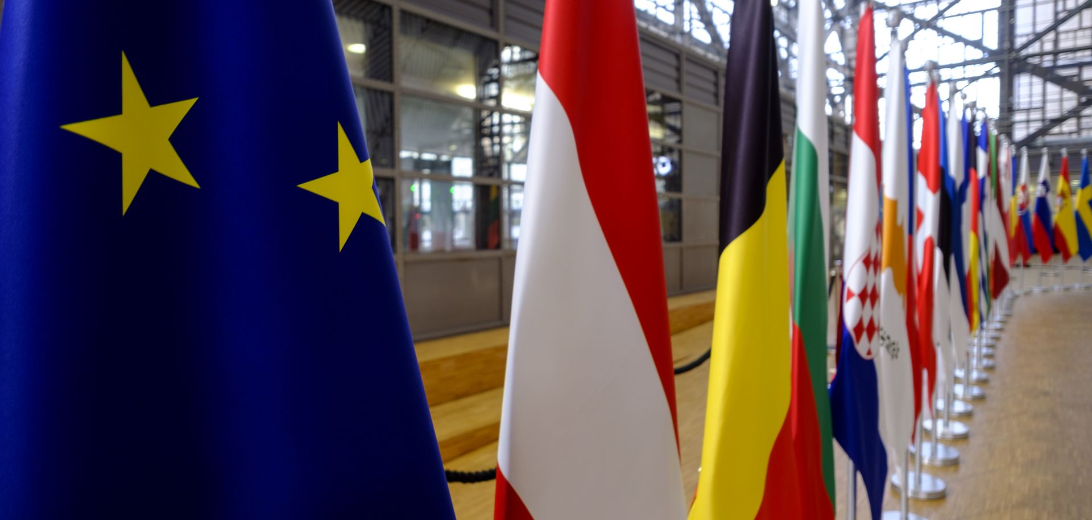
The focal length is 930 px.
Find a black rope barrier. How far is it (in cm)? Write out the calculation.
Position in the image: (493, 471)
Opposite edges: (448, 479), (712, 351)
Apparent span = sqrt((712 - 448)^2 + (479 - 351)^2) = 293 px
Real span ≈ 89.2 cm
Distance = focal length * real span / apparent span = 930 * 89.2 / 293 = 283.1 cm
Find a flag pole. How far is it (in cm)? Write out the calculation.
Position in the image: (918, 477)
Opposite edges: (919, 499), (923, 368)
Apparent span = sqrt((923 - 919)^2 + (499 - 368)^2) = 131 px
Real span ≈ 69.0 cm
Distance = focal length * real span / apparent span = 930 * 69.0 / 131 = 489.8 cm
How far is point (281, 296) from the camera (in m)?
1.853
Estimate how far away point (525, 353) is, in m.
2.297
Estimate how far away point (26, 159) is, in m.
1.732
